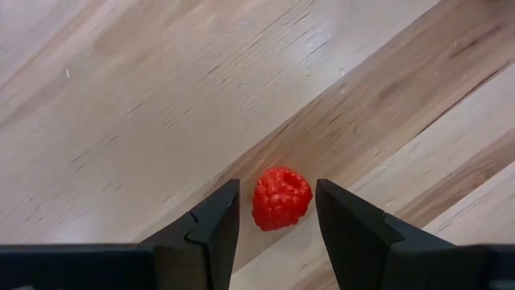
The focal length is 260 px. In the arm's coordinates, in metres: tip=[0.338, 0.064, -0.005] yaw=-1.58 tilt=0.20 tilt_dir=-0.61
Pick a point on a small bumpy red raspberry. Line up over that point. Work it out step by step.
Small bumpy red raspberry: pixel (281, 198)
Where the gripper would land: (283, 192)
Offset right in the picture ≈ -0.002 m
Offset up in the picture ≈ 0.000 m
Picture right, in the arm's axes = (cos(yaw), sin(yaw)) = (cos(-1.58), sin(-1.58)) = (-0.009, -1.000)
Picture up, in the arm's axes = (-sin(yaw), cos(yaw)) = (1.000, -0.009)
Move = offset right × picture right + offset up × picture up = -0.002 × (-0.009, -1.000) + 0.000 × (1.000, -0.009) = (0.000, 0.002) m
Target = tip + move = (0.338, 0.064) + (0.000, 0.002) = (0.338, 0.066) m
Distance to move = √(0.000² + 0.002²) = 0.002 m
Lined up to begin with (within 0.02 m)? 0.002 < 0.02, so yes
